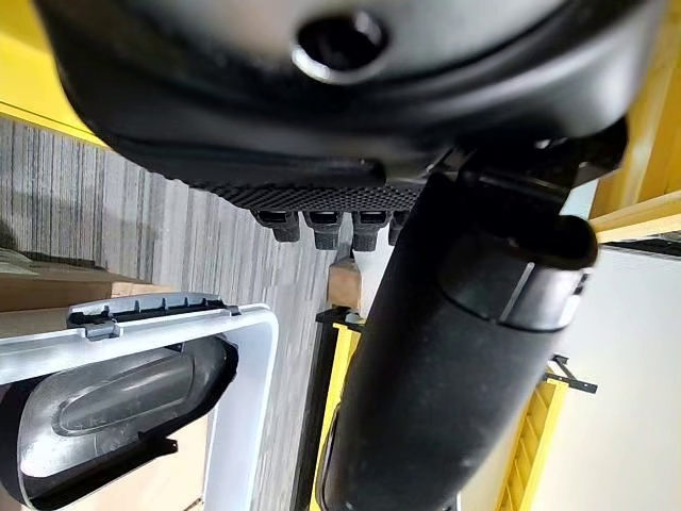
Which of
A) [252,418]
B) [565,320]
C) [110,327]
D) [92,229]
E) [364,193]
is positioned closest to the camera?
[565,320]

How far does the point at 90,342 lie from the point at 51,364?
0.035 meters

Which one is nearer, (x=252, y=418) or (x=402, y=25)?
(x=402, y=25)

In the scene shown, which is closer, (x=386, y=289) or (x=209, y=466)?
(x=386, y=289)

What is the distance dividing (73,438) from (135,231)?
0.615m

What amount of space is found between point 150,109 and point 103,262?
2.999ft

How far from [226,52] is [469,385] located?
2.75 inches

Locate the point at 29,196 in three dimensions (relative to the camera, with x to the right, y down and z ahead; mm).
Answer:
(-626, -143, 604)

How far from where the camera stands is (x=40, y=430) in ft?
1.013

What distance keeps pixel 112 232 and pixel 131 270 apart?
4.29 inches

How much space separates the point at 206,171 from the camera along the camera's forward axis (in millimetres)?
62

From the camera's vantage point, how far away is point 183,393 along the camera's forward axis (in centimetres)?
45.8

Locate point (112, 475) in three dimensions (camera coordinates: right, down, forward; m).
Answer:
(-0.277, 0.233, 0.362)

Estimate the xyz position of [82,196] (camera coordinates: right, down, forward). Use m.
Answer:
(-0.592, -0.161, 0.690)

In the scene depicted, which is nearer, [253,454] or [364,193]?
[364,193]

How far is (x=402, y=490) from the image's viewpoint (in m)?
0.082

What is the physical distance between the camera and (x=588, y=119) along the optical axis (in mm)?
49

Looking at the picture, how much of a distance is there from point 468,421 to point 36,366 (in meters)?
0.308

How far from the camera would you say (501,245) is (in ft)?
0.173

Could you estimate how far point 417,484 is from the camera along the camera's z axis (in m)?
0.080

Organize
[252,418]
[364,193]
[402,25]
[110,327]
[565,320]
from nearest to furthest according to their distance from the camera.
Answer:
[402,25], [565,320], [364,193], [110,327], [252,418]

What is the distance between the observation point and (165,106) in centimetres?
4.8

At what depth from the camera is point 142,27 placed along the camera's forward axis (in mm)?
39
